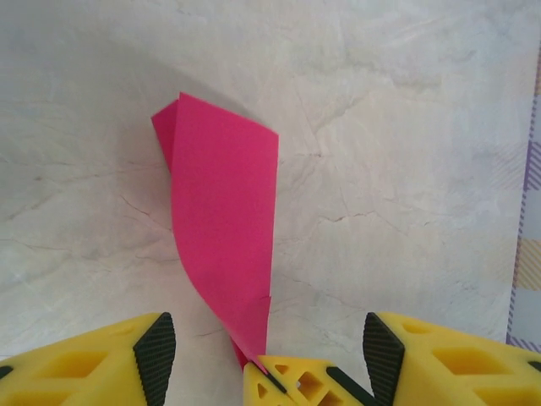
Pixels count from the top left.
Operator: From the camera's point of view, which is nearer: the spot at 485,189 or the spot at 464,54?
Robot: the spot at 464,54
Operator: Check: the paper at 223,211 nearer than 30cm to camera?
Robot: yep
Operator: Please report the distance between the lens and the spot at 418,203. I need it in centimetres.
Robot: 33.5cm
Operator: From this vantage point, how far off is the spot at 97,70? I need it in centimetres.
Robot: 15.2cm
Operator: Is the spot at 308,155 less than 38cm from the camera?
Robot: yep
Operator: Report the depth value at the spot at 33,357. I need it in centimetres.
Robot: 6.7cm
